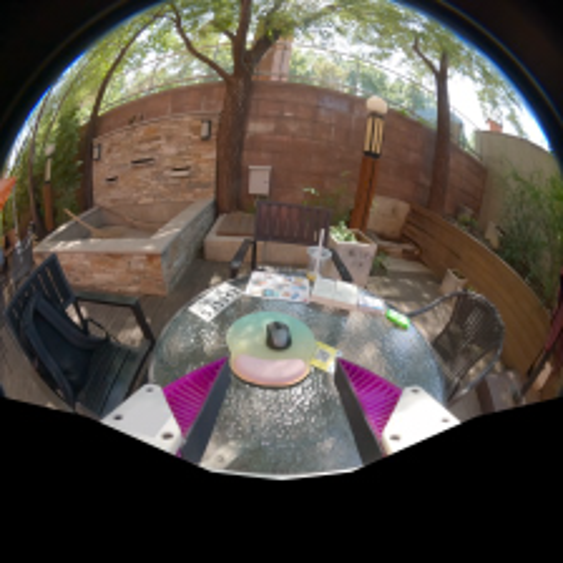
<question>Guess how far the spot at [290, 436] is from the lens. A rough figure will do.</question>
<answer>~34cm</answer>
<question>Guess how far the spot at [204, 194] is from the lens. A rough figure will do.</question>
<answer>~303cm</answer>
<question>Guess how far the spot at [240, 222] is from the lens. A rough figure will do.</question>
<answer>~275cm</answer>
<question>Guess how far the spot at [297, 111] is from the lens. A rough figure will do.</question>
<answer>~259cm</answer>
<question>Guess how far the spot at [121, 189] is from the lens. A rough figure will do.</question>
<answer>~279cm</answer>
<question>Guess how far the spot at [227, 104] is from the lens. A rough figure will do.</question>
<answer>~220cm</answer>
